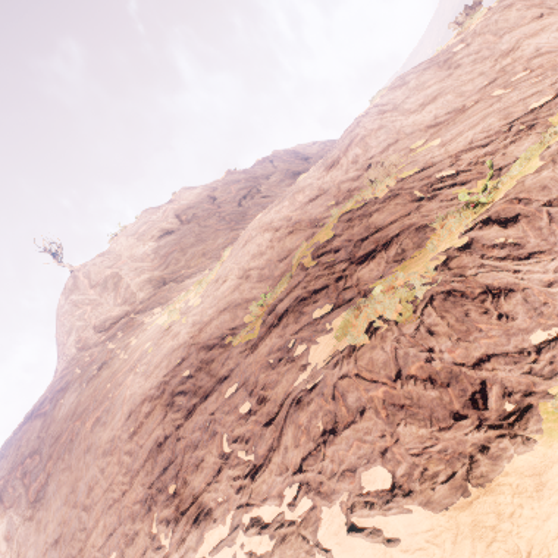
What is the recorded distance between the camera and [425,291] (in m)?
6.60

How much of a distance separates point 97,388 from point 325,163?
1429 cm

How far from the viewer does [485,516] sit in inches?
164

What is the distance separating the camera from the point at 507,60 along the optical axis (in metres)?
13.3

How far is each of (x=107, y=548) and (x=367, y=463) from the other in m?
10.1

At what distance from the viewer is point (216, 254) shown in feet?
97.5

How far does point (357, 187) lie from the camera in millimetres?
14329

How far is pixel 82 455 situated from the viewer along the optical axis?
18.6 m

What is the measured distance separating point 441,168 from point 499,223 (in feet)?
14.6

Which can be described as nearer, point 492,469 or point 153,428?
point 492,469

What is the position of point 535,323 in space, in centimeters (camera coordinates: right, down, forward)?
(316, 56, 549)

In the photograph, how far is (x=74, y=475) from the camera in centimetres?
1853

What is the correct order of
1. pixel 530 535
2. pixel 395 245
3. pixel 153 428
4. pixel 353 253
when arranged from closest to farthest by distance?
pixel 530 535
pixel 395 245
pixel 353 253
pixel 153 428

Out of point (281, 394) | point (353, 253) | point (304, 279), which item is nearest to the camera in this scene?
point (281, 394)

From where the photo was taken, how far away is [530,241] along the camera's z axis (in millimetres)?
6272

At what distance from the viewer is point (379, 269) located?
9334mm

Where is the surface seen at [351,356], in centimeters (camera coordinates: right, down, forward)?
(109, 115, 681)

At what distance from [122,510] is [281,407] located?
749 cm

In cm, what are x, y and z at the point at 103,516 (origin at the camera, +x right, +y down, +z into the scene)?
(-516, 708, 1414)

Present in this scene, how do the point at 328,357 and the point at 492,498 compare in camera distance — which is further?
the point at 328,357

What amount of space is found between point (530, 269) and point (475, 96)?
899 cm

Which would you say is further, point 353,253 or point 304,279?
point 304,279

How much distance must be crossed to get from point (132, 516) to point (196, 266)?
1989 cm
